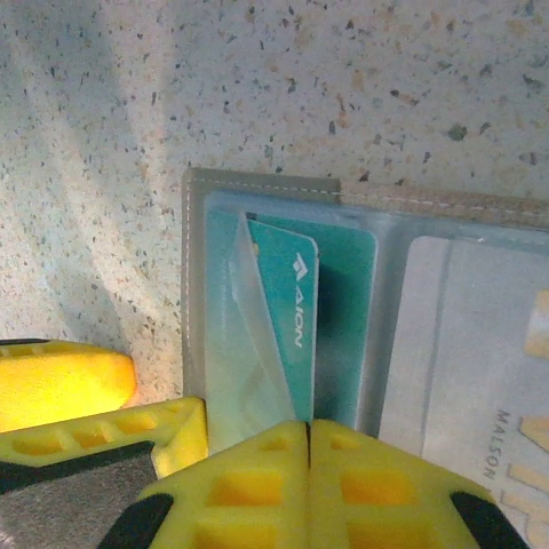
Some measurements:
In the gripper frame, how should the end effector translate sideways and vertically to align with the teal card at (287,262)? left by 0.5 centimetres, up by 2.8 centimetres
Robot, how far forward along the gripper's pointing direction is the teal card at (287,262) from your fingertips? 3.1 centimetres
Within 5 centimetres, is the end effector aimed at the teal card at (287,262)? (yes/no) yes
